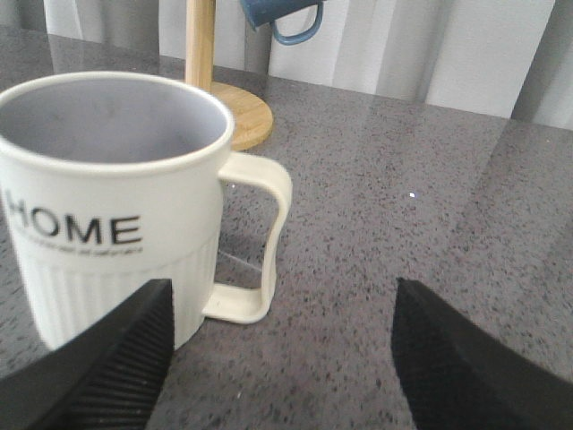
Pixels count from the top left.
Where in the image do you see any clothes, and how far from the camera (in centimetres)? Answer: I can't find the clothes in this picture.
Nearer to camera: the surface at (485,51), or the cup seen at (107,206)? Answer: the cup seen at (107,206)
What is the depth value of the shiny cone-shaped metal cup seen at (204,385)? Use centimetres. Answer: There isn't a shiny cone-shaped metal cup in this view.
